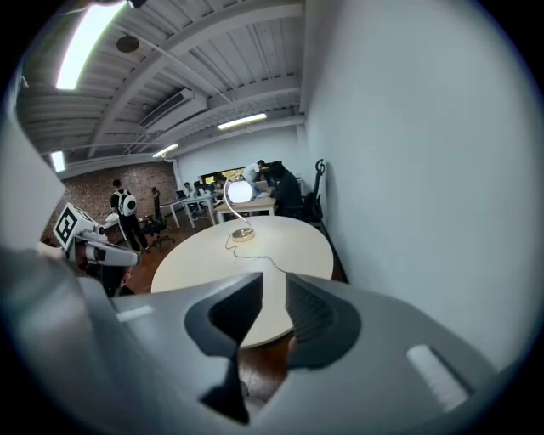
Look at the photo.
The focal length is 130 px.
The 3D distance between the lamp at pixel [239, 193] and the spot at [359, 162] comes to 82.2 cm.
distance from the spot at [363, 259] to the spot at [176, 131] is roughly 511.2 cm
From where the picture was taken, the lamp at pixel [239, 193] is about 65.6 cm away.
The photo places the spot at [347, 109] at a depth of 74.8 cm.
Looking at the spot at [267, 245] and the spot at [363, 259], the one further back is the spot at [363, 259].
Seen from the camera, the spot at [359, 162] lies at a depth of 77.1 cm.
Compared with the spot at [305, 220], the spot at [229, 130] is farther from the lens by 167.3 cm.
